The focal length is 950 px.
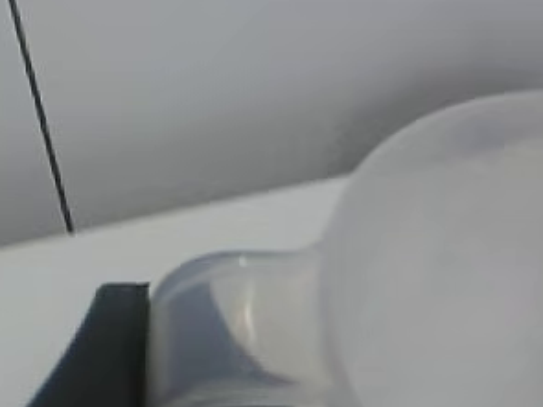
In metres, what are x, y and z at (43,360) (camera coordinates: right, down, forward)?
(-0.102, 0.070, 0.423)

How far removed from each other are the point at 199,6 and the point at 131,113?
2.90 inches

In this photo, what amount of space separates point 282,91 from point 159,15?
0.09 metres

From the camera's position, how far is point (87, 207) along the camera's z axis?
0.56 metres

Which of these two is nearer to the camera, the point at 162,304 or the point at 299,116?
the point at 162,304

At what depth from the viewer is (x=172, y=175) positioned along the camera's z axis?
562 mm

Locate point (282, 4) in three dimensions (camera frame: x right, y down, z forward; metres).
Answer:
(0.006, -0.108, 0.515)

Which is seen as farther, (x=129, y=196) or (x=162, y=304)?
(x=129, y=196)

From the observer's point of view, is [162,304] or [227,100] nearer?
[162,304]

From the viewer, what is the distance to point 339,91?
21.74 inches

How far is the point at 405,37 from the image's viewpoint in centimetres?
54.1

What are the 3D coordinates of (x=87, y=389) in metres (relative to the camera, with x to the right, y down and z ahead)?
(-0.018, 0.018, 0.092)

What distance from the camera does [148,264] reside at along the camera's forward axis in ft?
1.56

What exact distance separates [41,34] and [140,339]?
421 mm

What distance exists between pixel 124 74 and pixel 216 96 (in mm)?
55

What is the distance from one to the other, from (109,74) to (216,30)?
6.4 centimetres

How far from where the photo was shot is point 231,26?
1.690 ft

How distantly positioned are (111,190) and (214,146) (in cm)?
6.7

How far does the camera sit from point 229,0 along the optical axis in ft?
1.66

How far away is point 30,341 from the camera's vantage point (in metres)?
0.43

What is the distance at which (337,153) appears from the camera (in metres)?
0.58
